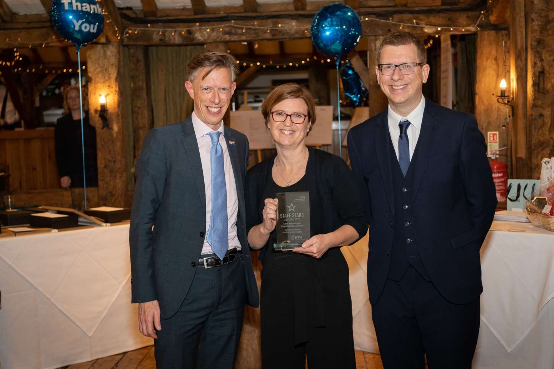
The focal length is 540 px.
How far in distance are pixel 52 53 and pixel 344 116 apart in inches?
231

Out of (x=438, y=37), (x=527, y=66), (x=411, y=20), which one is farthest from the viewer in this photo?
(x=438, y=37)

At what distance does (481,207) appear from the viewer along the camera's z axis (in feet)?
6.66

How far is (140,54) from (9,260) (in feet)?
18.3

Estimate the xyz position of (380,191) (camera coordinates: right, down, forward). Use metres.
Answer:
(0.40, 0.03, 2.10)

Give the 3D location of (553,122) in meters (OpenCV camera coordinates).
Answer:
(3.09, -0.70, 5.98)

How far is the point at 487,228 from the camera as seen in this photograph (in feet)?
6.76

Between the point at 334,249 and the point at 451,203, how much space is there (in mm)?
499

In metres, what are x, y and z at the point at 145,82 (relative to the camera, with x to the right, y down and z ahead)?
(-2.06, -1.61, 8.56)

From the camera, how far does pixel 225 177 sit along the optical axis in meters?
2.17

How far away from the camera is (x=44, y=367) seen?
352cm

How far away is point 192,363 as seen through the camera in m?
2.13

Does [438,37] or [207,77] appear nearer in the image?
[207,77]

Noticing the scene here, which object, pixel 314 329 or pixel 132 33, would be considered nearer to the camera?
pixel 314 329

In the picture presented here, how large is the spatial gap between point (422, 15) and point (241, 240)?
20.6ft

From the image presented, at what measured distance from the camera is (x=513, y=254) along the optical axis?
303 centimetres

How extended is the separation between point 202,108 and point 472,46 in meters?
7.13

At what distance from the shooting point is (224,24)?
25.5ft

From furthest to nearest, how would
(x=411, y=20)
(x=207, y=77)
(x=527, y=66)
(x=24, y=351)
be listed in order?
1. (x=411, y=20)
2. (x=527, y=66)
3. (x=24, y=351)
4. (x=207, y=77)

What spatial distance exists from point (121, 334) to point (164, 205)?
2.07 m

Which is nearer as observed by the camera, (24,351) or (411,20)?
(24,351)

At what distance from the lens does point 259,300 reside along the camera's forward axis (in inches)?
90.4

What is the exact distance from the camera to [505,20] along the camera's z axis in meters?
7.28
